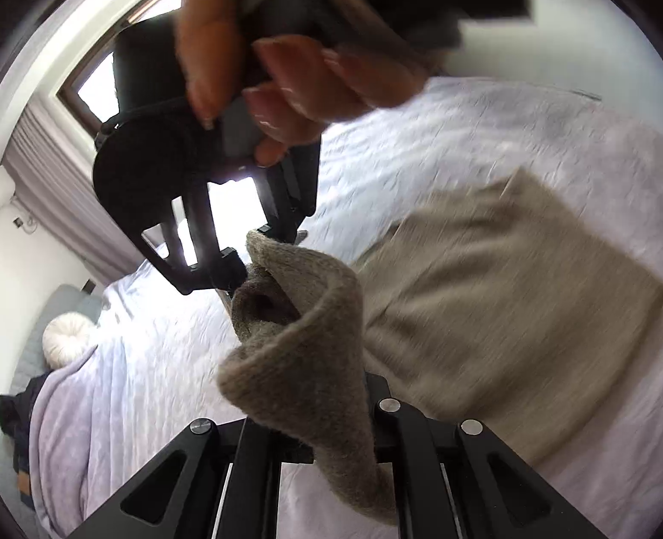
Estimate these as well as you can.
Query: is point [392, 152] nearer to camera compared to point [539, 194]
Yes or no?
Result: No
Query: Need depth of point [326, 181] from the camera.
Result: About 0.504 m
Query: For point [427, 214] and point [317, 477], which is farther from the camera?
Result: Point [427, 214]
Query: What distance separates point [536, 264] from the camera?
Result: About 0.186 m
Query: Checking: how far is point [531, 280] from my camera right now?
Result: About 0.182 m
